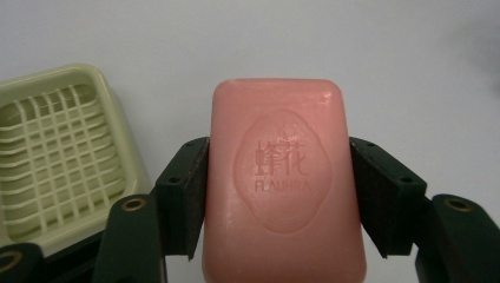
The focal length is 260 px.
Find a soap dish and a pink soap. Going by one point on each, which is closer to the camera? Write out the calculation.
Soap dish: at (72, 168), depth ~ 16.8 cm
Pink soap: at (283, 226), depth ~ 7.2 cm
Compare the depths: 7.2 < 16.8
Answer: pink soap
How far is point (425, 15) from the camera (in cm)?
31.1
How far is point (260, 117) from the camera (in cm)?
8.2
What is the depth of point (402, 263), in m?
0.174
